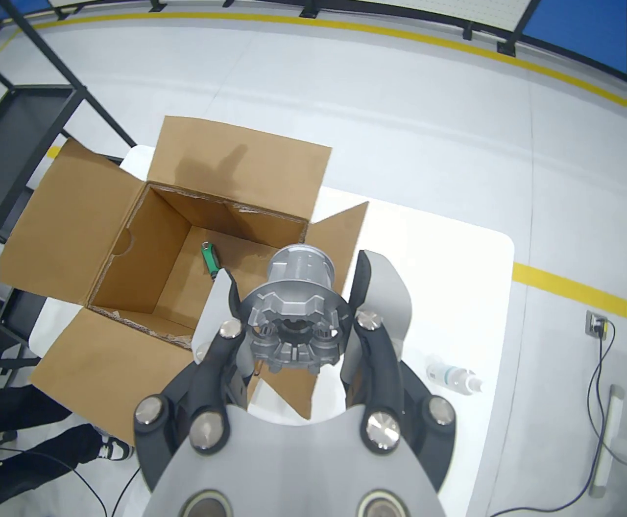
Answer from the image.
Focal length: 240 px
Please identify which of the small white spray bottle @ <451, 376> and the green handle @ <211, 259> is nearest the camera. small white spray bottle
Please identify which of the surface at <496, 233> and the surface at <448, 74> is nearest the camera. surface at <496, 233>
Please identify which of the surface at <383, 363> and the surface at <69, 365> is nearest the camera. surface at <383, 363>
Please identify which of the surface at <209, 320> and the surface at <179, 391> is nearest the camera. surface at <179, 391>
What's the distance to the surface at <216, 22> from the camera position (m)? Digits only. 1.83
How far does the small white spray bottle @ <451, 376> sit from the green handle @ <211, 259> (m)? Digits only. 0.48
